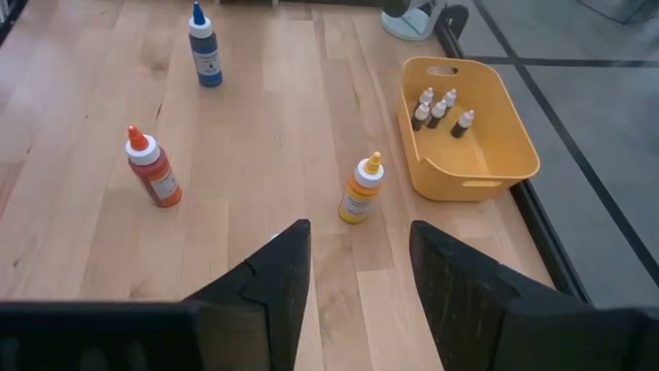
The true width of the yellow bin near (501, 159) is 15.1 centimetres.
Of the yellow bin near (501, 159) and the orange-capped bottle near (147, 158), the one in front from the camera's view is the orange-capped bottle.
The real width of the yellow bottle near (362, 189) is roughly 3.0 centimetres.
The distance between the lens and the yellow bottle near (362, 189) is 34.4 centimetres.
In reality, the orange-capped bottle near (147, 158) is 3.3 centimetres wide.
